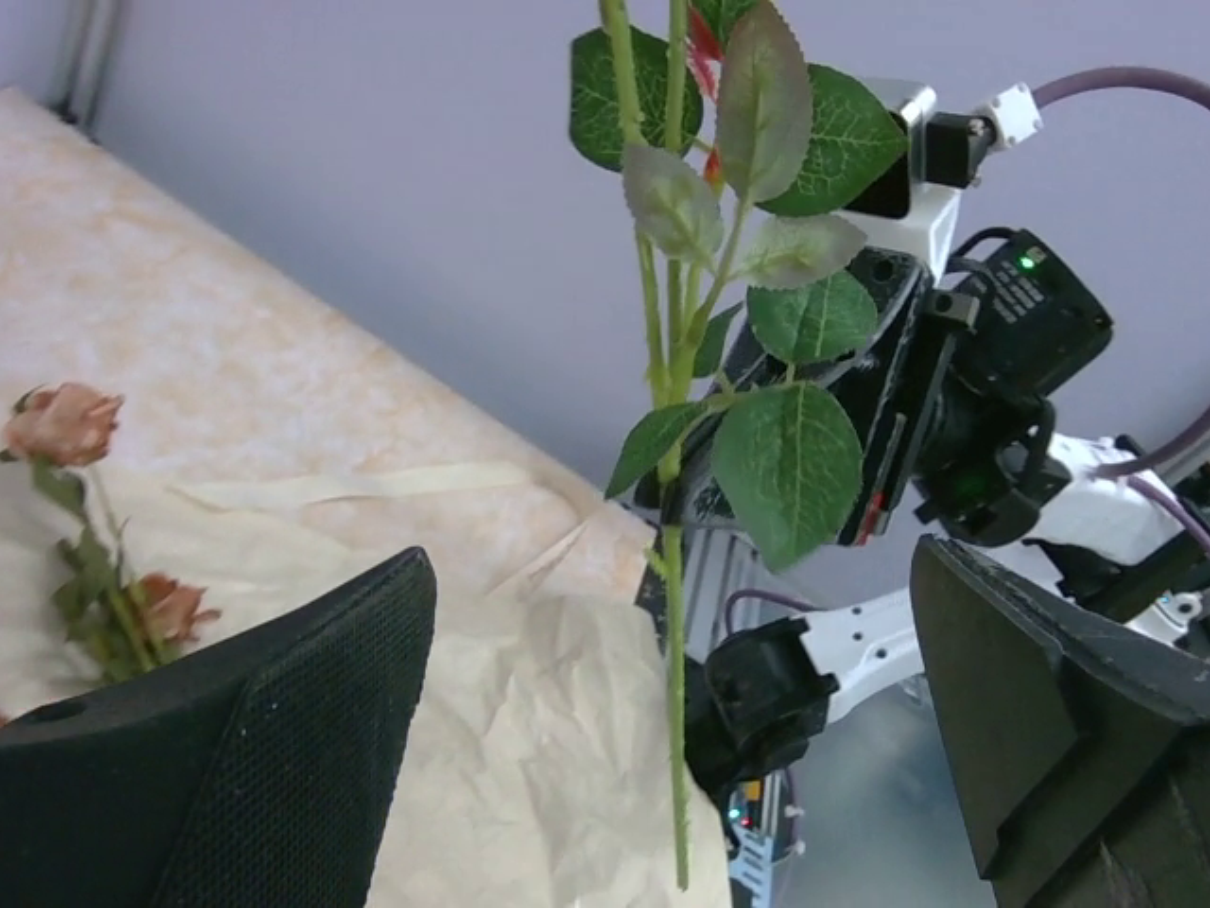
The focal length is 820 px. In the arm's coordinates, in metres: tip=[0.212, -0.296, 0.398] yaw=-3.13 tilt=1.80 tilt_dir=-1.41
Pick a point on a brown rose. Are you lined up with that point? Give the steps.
Brown rose: pixel (59, 430)
Spot straight below the gripper: below the picture
Error right in the picture ~ -0.213 m
Error up in the picture ~ 0.258 m
Picture right, in the arm's axes = (cos(yaw), sin(yaw)) = (cos(-3.13), sin(-3.13)) = (-1.000, -0.012)
Picture up, in the arm's axes = (-sin(yaw), cos(yaw)) = (0.012, -1.000)
Move = error right * picture right + error up * picture up = -0.213 * (-1.000, -0.012) + 0.258 * (0.012, -1.000) = (0.216, -0.255) m
Target = tip + move = (0.212, -0.296) + (0.216, -0.255) = (0.428, -0.551) m
Distance to move = sqrt(0.216**2 + (-0.255)**2) = 0.334 m
Lined up (within 0.02 m)? 0.334 >= 0.02, so no
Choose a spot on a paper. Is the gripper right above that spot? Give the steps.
Paper: pixel (532, 785)
Spot straight below the gripper: below the picture
Error right in the picture ~ 0.120 m
Error up in the picture ~ 0.207 m
Picture right, in the arm's axes = (cos(yaw), sin(yaw)) = (cos(-3.13), sin(-3.13)) = (-1.000, -0.012)
Picture up, in the arm's axes = (-sin(yaw), cos(yaw)) = (0.012, -1.000)
Move = error right * picture right + error up * picture up = 0.120 * (-1.000, -0.012) + 0.207 * (0.012, -1.000) = (-0.118, -0.208) m
Target = tip + move = (0.212, -0.296) + (-0.118, -0.208) = (0.094, -0.504) m
Distance to move = sqrt((-0.118)**2 + (-0.208)**2) = 0.239 m
Lined up (within 0.02 m)? 0.239 >= 0.02, so no
